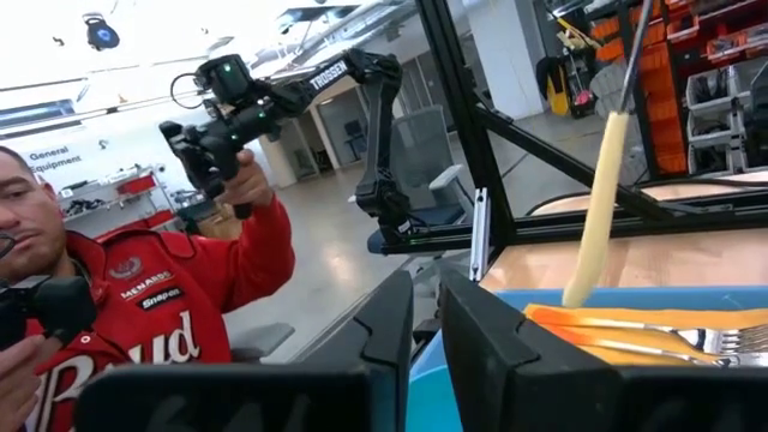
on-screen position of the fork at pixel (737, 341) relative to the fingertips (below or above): Below.
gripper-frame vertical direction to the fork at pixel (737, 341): Down.
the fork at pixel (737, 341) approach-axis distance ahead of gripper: 155 mm.
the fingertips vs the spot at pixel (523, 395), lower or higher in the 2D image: Higher.
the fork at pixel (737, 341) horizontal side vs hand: Right.
